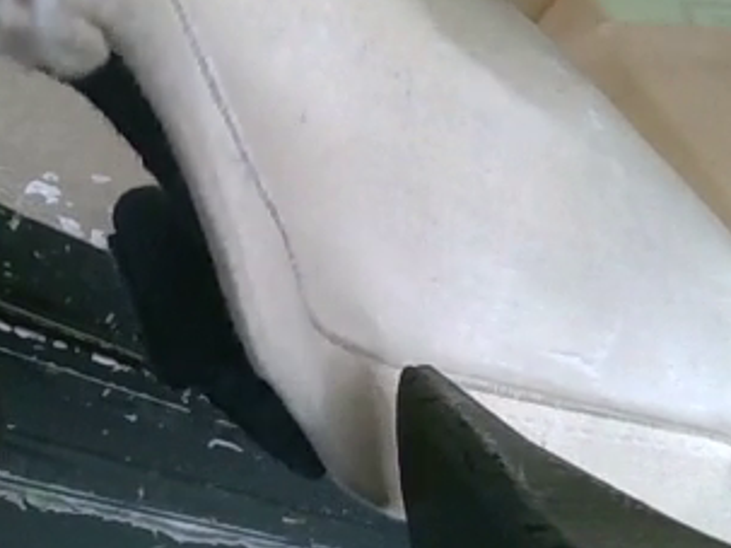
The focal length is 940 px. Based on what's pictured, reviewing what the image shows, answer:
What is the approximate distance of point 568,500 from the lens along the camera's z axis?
94mm

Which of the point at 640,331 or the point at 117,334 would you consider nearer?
the point at 640,331

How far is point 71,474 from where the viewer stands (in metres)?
0.37

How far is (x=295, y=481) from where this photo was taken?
18.10 inches

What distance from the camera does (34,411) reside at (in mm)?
350

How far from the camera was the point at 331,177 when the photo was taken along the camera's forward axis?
0.553 ft

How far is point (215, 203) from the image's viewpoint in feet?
0.51

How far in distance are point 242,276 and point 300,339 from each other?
0.01 m

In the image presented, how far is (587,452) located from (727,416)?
48 mm

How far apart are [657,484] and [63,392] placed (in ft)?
0.75

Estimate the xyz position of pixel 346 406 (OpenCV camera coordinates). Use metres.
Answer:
(-0.004, 0.023, 0.164)

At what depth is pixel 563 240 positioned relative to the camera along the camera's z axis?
0.678 ft

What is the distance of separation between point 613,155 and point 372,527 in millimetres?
339

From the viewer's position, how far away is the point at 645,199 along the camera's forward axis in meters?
0.22

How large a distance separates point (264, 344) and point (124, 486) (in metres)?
0.26

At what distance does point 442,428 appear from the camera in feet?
0.40

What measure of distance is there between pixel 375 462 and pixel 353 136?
58mm

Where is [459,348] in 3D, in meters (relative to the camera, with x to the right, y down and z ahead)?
(0.017, 0.014, 0.183)

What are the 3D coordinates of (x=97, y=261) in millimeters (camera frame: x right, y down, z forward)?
(-100, -4, 342)
